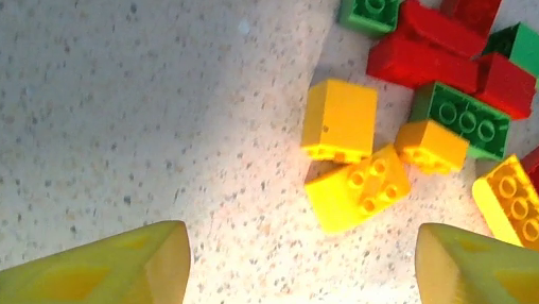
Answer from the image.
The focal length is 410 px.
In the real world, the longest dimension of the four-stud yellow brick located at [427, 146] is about 0.043 m.
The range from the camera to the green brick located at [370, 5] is 0.268 m.
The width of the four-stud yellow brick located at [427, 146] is 0.029 m.
